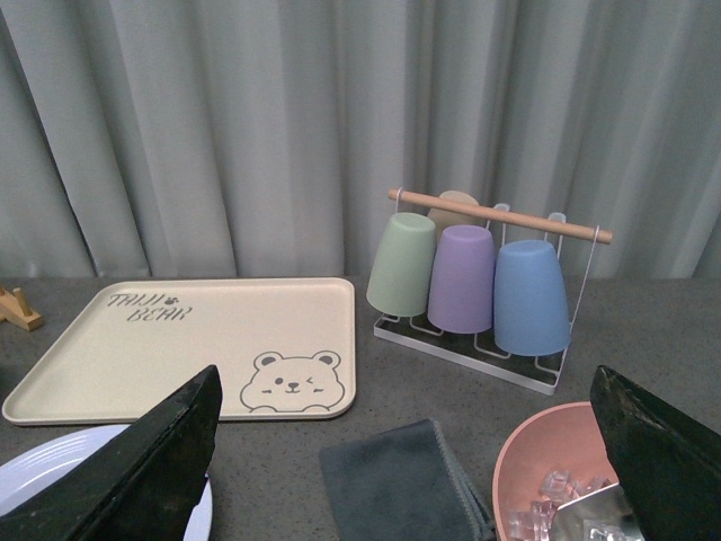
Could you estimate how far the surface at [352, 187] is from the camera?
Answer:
About 685mm
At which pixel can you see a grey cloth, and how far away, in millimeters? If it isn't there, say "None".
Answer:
[401, 485], 395mm
